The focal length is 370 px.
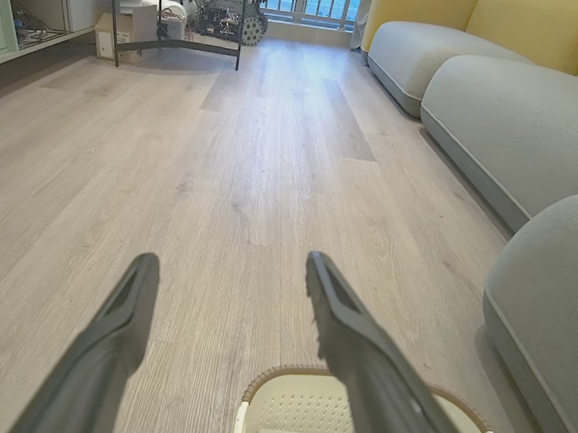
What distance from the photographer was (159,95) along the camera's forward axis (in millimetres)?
1678

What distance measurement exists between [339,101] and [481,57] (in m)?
0.689

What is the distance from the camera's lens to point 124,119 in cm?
139.5

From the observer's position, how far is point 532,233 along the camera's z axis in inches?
25.82

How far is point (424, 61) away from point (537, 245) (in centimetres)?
144.5

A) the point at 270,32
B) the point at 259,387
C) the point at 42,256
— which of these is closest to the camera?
the point at 259,387

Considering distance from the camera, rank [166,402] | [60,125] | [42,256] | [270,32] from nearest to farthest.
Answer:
[166,402] → [42,256] → [60,125] → [270,32]

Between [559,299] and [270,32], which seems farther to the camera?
[270,32]

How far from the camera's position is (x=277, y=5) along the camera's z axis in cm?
363.6

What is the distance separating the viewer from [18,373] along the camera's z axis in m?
0.530

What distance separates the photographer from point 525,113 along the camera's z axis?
3.705ft

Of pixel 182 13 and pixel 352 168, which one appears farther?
pixel 182 13

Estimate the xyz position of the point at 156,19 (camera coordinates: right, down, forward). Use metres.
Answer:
(-0.803, -1.198, 2.144)

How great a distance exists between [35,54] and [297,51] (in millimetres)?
1894

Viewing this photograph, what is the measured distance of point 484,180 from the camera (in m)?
1.235

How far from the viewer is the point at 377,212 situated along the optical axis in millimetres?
1141

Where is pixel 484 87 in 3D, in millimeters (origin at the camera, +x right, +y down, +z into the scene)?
(670, -447, 1358)

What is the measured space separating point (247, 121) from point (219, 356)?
45.70 inches

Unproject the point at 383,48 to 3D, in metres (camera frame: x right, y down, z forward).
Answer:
(0.587, -1.073, 2.432)

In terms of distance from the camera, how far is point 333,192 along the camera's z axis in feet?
3.937

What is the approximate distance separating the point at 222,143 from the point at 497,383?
3.530ft

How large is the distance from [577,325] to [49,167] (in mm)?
1240

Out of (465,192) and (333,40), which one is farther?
(333,40)
